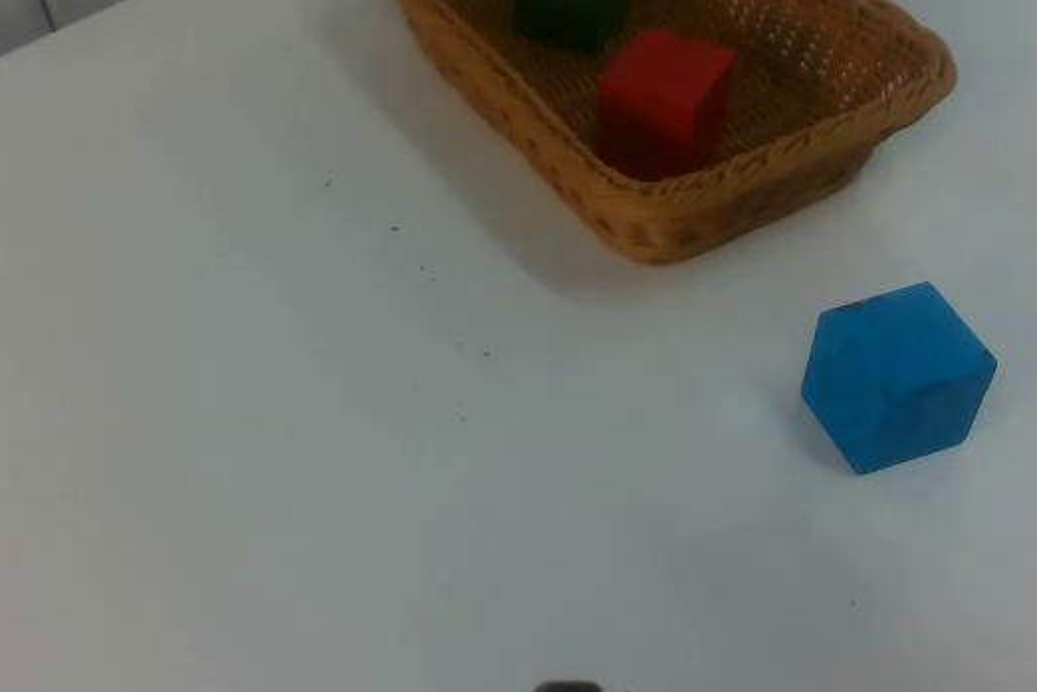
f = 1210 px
- How much jaw opening does the blue cube require (metres)?
- 0.074 m
- Estimate how far the basket located at [754, 191] lies from the blue cube located at [897, 377] in the physical scene. (in metres)
- 0.113 m
- what depth is the blue cube at
(in metres)
- 0.463 m
- What's the distance from my viewpoint to the basket (metres)?
- 0.527 m
